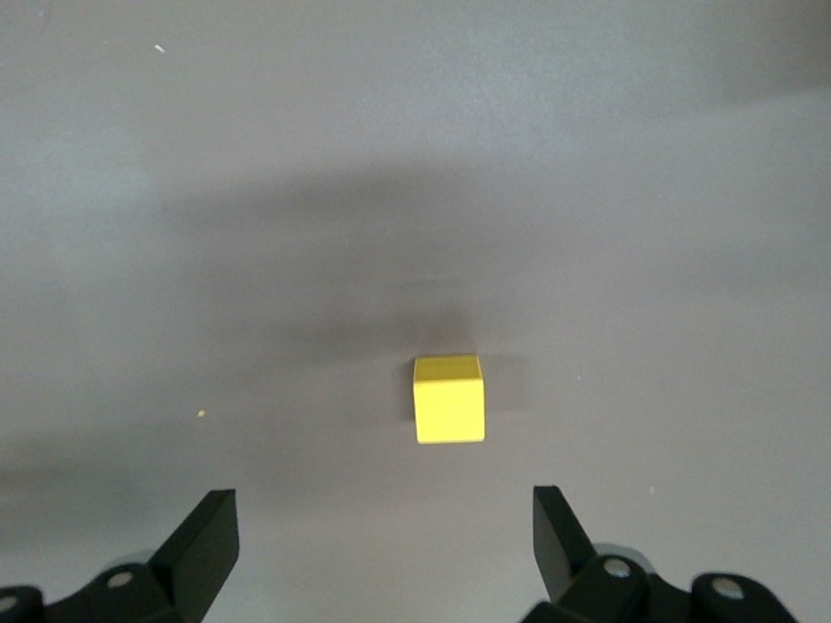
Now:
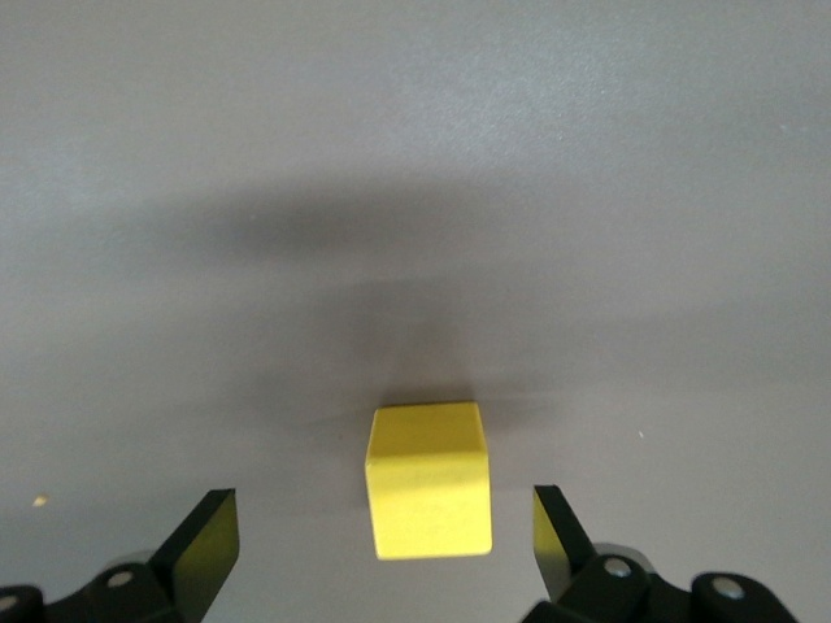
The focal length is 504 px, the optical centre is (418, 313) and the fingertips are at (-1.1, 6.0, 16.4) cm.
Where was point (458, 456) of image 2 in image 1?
[466, 380]
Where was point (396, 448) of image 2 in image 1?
[430, 377]
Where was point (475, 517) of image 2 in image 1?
[476, 416]
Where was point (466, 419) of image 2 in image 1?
[471, 363]
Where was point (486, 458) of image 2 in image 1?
[482, 382]
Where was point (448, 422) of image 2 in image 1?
[460, 364]
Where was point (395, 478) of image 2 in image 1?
[430, 391]
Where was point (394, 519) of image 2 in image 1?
[428, 417]
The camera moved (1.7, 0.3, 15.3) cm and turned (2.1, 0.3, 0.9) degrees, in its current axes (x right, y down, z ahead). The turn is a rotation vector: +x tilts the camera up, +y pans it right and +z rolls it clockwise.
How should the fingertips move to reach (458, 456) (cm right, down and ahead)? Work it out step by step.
Match in image 1: (466, 380)
Lens distortion: small
Without the rotation = (466, 380) rotated by (-2.1, -0.3, -0.9) degrees = (465, 398)
Parallax in y = 398 − 456 = -58 px
Pixels from centre = 398 − 313 = 85 px
Depth = (focal length × move down − pixels from centre × move ahead) / parallax = (504 × 0.3 − 85 × 15.3) / (-58) = (151.2 − 1300.5) / (-58) = -1149.3 / (-58) = 19.8 cm
Right of the camera = (x − centre x) × depth / focal length = (458 − 418) × 19.8 / 504 = 1.6 cm
Down from the camera = (y − centre y) × depth / focal length = (456 − 313) × 19.8 / 504 = 5.6 cm
Offset = (right, down, depth) − fingertips = (1.6, 5.6, 19.8) − (-1.1, 6.0, 16.4) = (2.7, -0.4, 3.4) cm
Between the fingers? no
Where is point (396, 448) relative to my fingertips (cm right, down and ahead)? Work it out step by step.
Match in image 1: (430, 377)
Lens distortion: small
Without the rotation = (430, 377) rotated by (-2.1, -0.3, -0.9) degrees = (429, 396)
Parallax in y = 396 − 448 = -52 px
Pixels from centre = 396 − 313 = 83 px
Depth = (focal length × move down − pixels from centre × move ahead) / parallax = (504 × 0.3 − 83 × 15.3) / (-52) = (151.2 − 1269.9) / (-52) = -1118.7 / (-52) = 21.5 cm
Right of the camera = (x − centre x) × depth / focal length = (396 − 418) × 21.5 / 504 = -0.9 cm
Down from the camera = (y − centre y) × depth / focal length = (448 − 313) × 21.5 / 504 = 5.8 cm
Offset = (right, down, depth) − fingertips = (-0.9, 5.8, 21.5) − (-1.1, 6.0, 16.4) = (0.2, -0.2, 5.1) cm
Between the fingers? no
